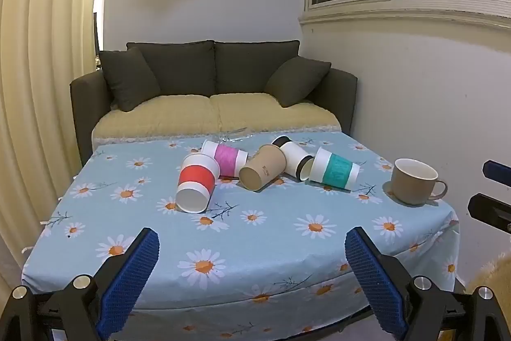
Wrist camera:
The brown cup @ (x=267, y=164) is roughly 0.059 meters across.
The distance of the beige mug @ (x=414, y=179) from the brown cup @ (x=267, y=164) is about 0.287 meters.
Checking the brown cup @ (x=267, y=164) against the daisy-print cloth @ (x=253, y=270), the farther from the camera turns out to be the brown cup.
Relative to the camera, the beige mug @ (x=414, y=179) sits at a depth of 0.405 meters.
